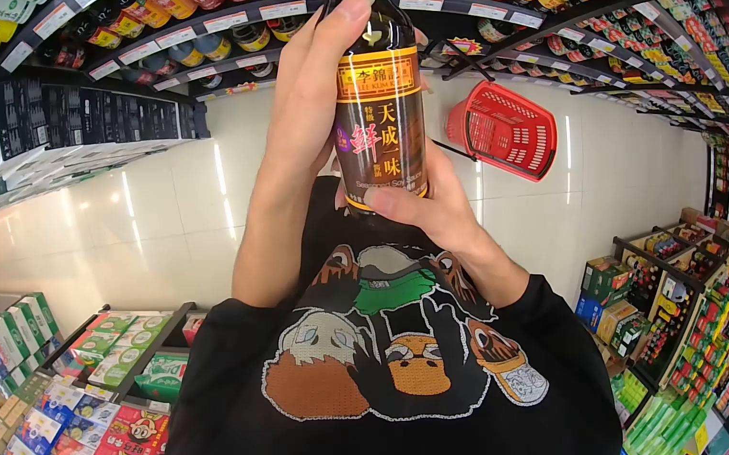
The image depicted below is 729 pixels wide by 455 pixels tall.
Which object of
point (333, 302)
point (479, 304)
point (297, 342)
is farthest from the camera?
point (479, 304)

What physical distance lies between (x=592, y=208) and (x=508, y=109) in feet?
3.225

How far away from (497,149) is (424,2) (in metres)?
0.937

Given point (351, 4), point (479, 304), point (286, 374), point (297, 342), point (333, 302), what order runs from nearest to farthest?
point (351, 4) < point (286, 374) < point (297, 342) < point (333, 302) < point (479, 304)

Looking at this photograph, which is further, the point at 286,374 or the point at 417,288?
the point at 417,288

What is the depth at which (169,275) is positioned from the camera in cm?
139.4

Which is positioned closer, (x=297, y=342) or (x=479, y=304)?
(x=297, y=342)

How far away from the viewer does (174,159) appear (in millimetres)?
1167

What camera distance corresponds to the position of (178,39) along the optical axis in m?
0.444

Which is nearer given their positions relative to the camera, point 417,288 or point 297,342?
point 297,342

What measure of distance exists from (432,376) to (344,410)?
0.242 feet

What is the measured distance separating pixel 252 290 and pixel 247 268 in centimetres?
2.9

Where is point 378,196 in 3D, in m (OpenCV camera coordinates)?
(0.010, -0.021, 0.199)

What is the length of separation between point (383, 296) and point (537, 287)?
0.210 meters

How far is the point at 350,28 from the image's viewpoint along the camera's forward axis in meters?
0.129

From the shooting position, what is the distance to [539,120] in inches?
40.68

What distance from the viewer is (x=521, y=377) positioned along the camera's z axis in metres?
0.210

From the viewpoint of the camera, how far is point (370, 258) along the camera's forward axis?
0.350 m

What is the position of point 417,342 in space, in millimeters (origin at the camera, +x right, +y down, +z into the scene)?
(47, 99, 238)

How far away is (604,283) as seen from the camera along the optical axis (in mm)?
1378

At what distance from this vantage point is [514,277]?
0.310 meters

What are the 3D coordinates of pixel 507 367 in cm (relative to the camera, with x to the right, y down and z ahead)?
(13.1, 12.3, 21.9)

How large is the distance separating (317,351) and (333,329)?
2.9cm
